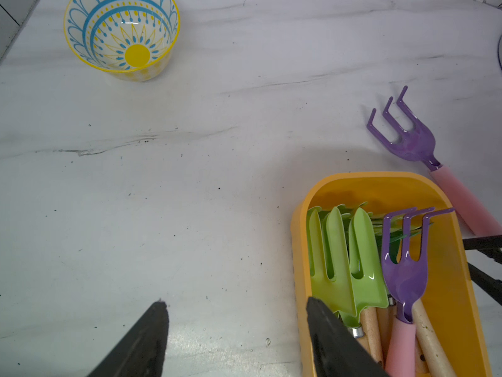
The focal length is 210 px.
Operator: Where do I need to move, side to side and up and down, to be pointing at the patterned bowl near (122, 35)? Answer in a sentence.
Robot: That's 141 mm left and 131 mm up.
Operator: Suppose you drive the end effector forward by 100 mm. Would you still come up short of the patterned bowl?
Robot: Yes.
